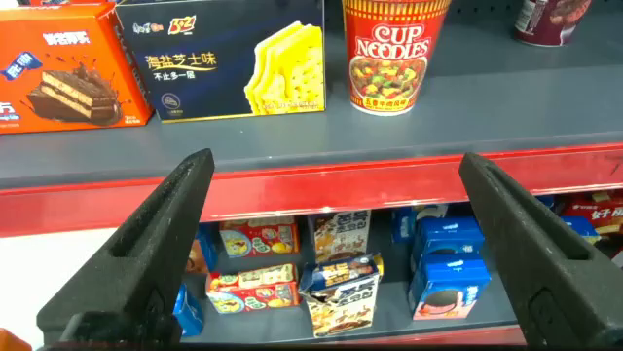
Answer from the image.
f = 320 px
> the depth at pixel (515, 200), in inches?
About 3.8 in
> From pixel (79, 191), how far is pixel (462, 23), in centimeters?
About 39.9 cm
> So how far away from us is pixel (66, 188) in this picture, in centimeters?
About 17.4 cm
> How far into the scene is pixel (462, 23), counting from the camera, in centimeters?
About 36.1 cm
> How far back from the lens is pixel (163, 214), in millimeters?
About 91 mm
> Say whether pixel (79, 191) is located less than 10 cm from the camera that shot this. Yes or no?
No
